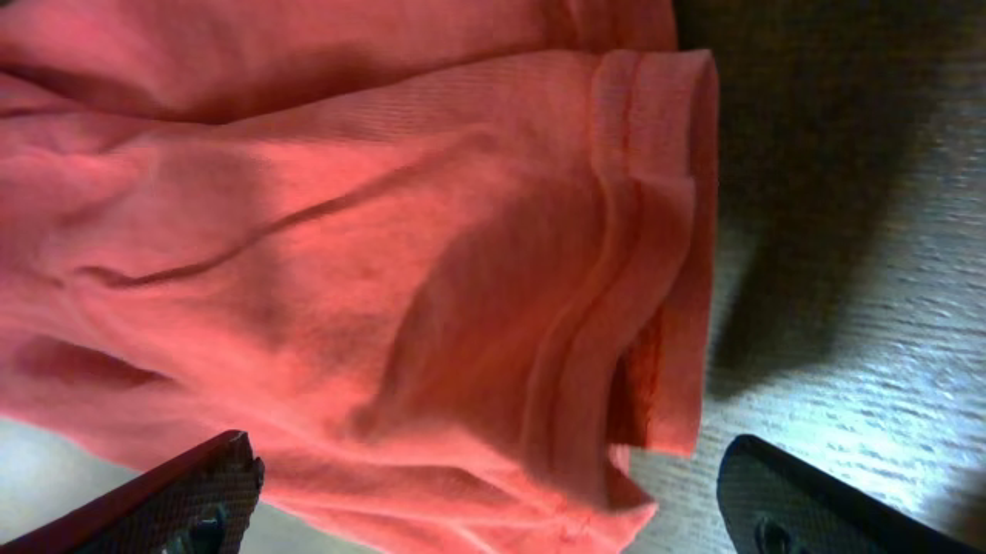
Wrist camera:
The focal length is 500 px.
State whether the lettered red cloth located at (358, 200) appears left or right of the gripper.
left
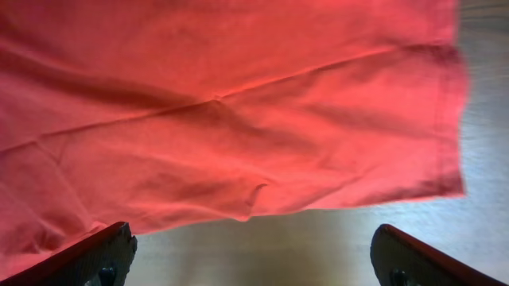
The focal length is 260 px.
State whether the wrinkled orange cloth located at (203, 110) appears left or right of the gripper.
left
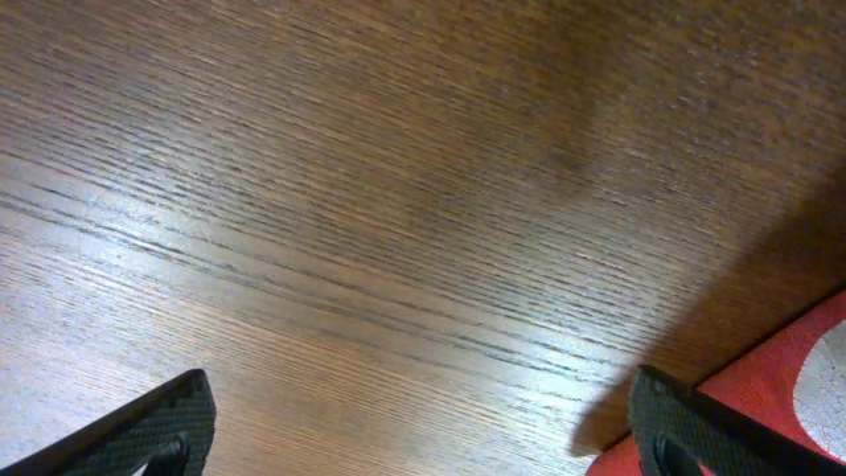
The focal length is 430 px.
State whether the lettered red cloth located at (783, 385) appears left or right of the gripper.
right
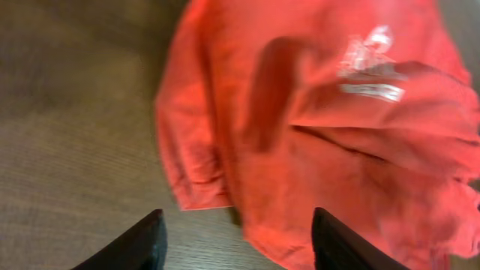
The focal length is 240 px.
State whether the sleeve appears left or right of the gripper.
left
